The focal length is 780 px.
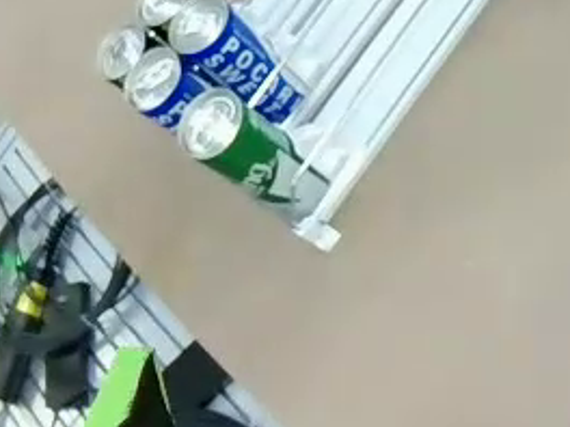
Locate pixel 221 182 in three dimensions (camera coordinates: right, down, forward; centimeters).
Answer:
(-5.6, -2.7, 69.1)

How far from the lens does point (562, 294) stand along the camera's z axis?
512mm

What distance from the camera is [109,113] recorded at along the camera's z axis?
2.598ft

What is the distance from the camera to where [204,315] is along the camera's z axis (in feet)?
2.161

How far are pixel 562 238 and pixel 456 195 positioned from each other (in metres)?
0.088

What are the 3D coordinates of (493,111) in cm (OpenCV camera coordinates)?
(15.8, -7.7, 57.8)

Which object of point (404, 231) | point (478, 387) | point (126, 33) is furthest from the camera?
point (126, 33)

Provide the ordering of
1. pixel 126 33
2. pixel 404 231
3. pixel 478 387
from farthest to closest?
pixel 126 33, pixel 404 231, pixel 478 387

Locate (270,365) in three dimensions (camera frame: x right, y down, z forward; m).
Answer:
(-0.013, 0.120, 0.612)

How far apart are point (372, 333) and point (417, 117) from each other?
6.78 inches

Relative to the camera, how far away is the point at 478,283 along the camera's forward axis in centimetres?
54.6

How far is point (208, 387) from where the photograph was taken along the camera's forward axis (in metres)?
0.797

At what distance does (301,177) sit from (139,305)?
378mm

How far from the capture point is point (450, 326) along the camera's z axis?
0.547 metres

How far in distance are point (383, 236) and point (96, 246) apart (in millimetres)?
466

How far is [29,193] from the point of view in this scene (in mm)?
1030

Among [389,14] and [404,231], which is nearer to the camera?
[404,231]

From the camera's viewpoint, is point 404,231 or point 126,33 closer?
point 404,231

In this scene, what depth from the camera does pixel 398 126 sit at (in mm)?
615

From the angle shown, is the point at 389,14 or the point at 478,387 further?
the point at 389,14

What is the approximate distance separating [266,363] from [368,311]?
0.094 metres

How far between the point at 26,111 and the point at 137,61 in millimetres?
346

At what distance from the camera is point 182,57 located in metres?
0.570
